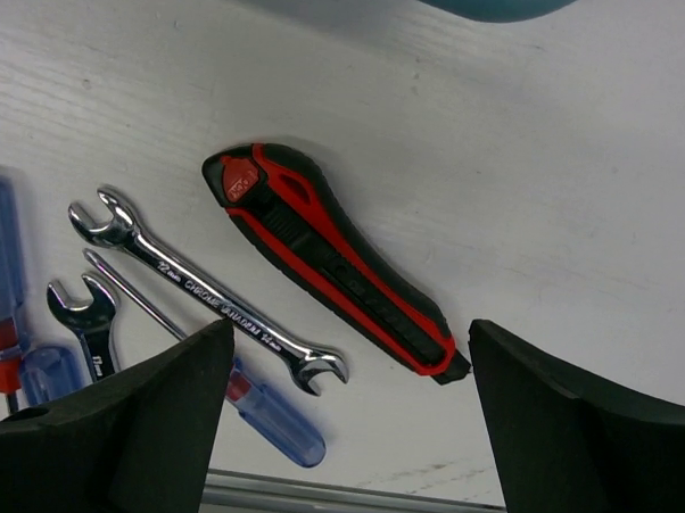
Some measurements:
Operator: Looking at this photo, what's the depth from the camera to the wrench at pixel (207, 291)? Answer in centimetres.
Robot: 20 cm
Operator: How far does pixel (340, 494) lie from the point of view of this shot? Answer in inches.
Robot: 11 in
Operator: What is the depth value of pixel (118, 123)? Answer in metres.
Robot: 0.17 m
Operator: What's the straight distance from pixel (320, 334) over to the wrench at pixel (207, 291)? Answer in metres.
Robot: 0.06 m
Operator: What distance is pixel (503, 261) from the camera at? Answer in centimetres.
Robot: 21 cm
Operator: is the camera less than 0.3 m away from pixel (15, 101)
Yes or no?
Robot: yes
